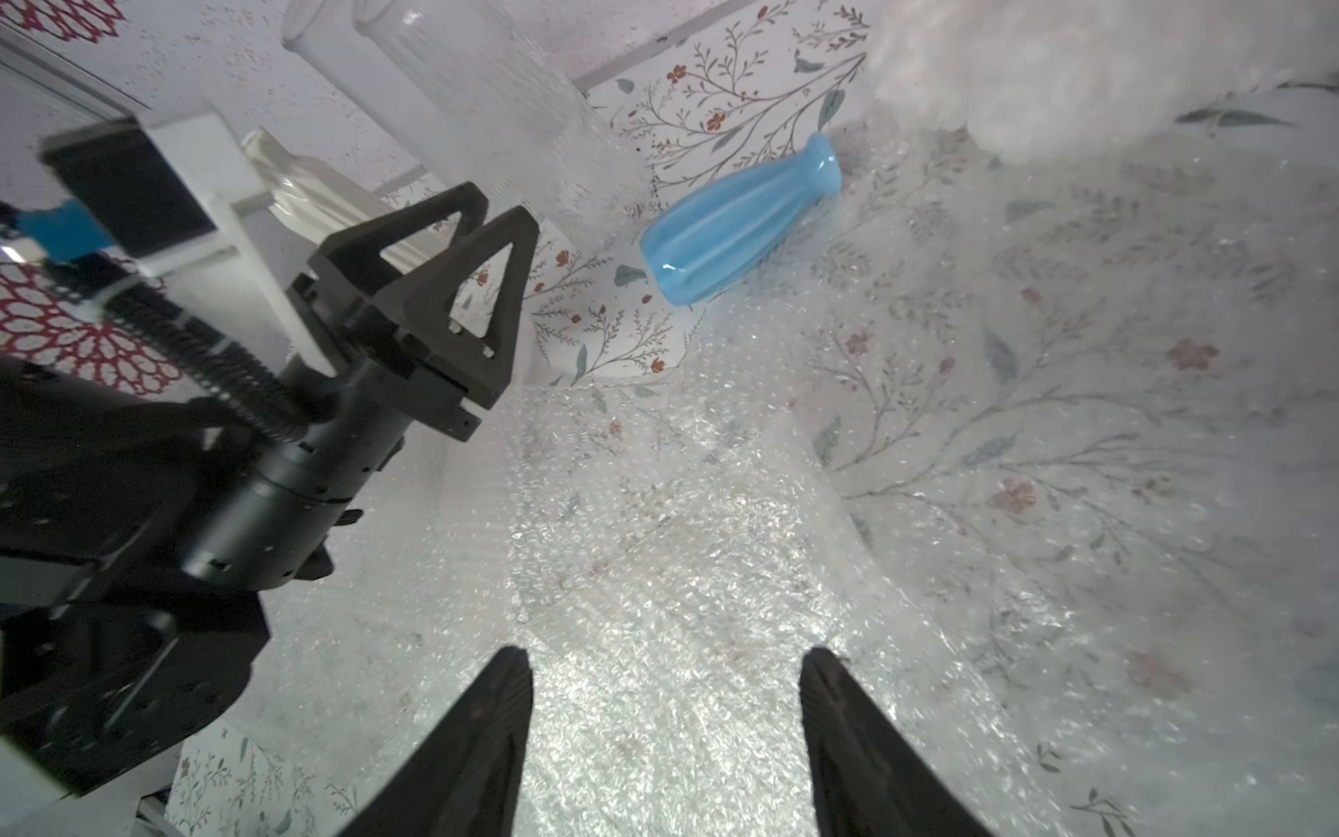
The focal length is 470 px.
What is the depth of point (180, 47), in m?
0.50
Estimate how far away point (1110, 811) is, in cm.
18.7
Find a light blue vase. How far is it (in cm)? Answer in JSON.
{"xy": [718, 231], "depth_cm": 29.1}
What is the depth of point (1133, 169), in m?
0.23
